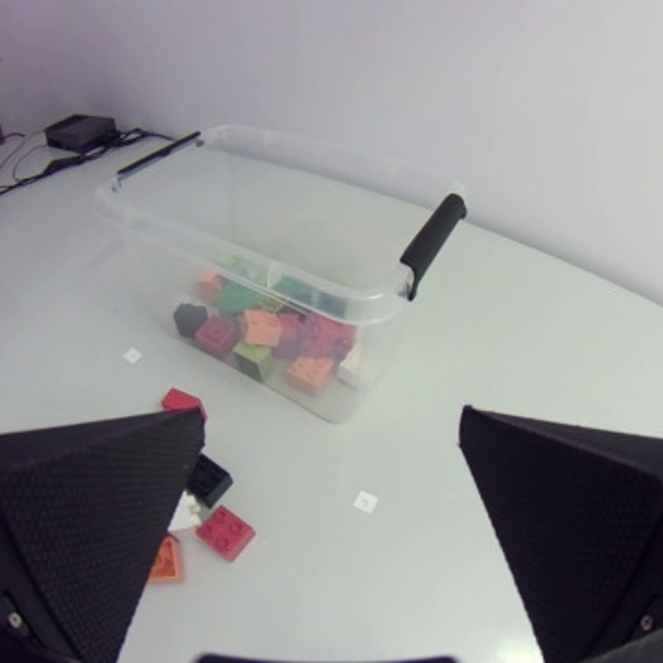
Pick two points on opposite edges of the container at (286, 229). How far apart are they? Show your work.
True size ≈ 24.2 cm
Opposite edges: (203, 357), (312, 140)
Apparent size = √((312 - 203)² + (357 - 140)²) = 243 px
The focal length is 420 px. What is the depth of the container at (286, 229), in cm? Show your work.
Depth = focal length × true size / apparent size = 420 × 24.2 / 243 = 41.8 cm
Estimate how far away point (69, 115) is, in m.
1.06
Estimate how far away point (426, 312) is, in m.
0.47
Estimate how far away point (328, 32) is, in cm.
55.1
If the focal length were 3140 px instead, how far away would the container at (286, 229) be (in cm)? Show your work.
Depth = focal length × true size / apparent size = 3140 × 24.2 / 243 = 312.7 cm
